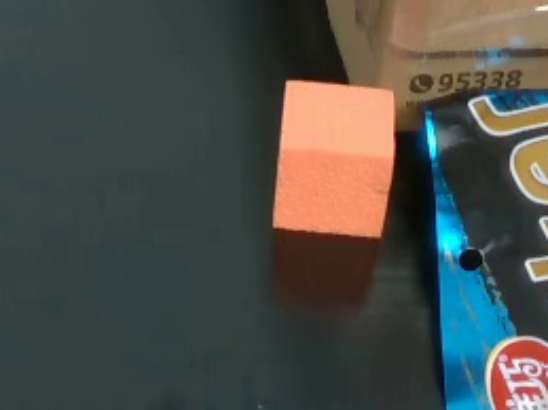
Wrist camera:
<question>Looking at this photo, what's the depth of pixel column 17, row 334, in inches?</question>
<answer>15.5 in.</answer>
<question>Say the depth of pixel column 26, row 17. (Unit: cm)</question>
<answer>51.5 cm.</answer>
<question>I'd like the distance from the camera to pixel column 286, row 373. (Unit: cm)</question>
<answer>39.2 cm.</answer>
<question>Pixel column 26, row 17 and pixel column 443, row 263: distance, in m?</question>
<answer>0.206 m.</answer>
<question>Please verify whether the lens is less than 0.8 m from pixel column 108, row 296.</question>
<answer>Yes.</answer>
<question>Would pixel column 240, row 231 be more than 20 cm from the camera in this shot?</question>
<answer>Yes.</answer>
